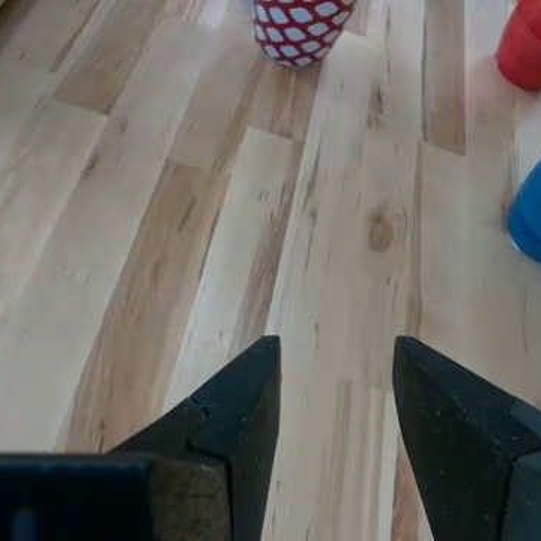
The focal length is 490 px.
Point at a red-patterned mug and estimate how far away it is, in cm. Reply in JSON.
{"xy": [298, 24], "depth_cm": 35.1}
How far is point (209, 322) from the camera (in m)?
0.279
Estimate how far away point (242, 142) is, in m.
0.343
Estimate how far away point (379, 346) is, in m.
0.302
